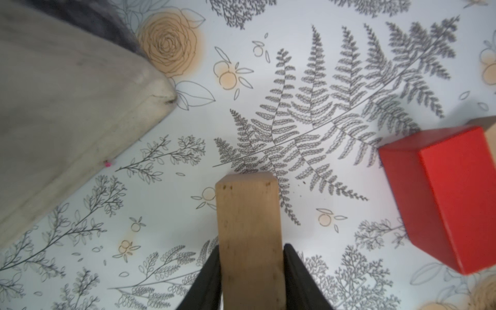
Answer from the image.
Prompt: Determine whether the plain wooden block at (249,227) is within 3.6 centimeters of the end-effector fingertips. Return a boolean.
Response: True

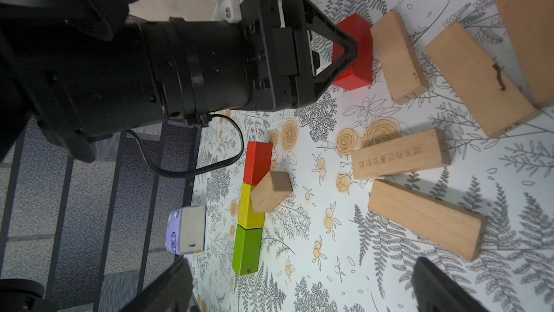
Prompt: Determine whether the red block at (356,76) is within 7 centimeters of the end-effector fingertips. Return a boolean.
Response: False

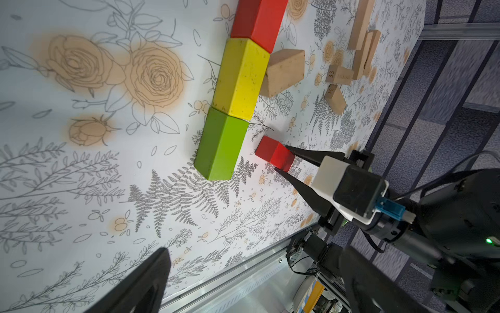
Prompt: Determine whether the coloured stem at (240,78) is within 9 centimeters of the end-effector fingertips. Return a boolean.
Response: False

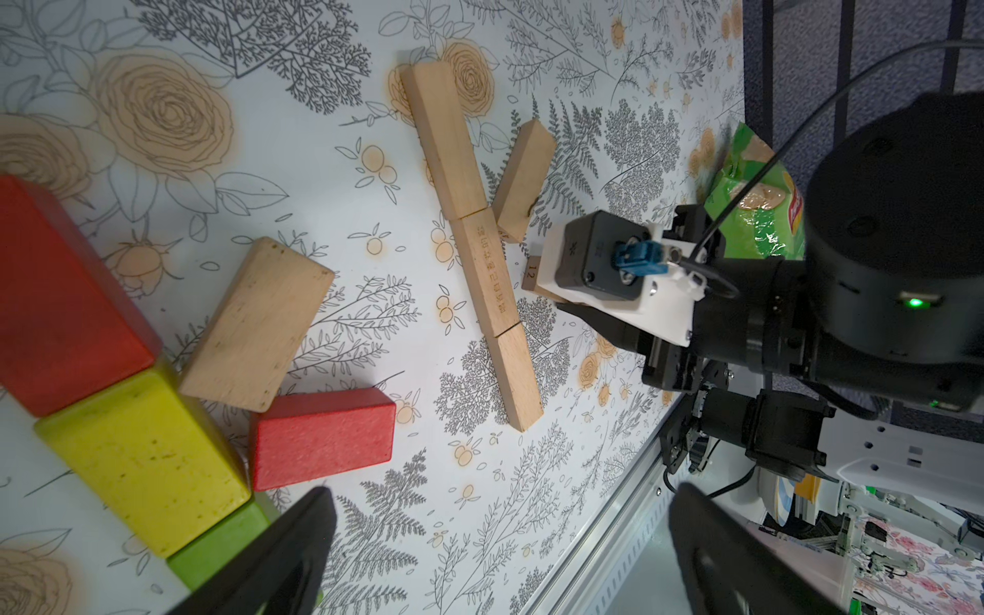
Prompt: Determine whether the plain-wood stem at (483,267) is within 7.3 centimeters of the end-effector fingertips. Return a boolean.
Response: False

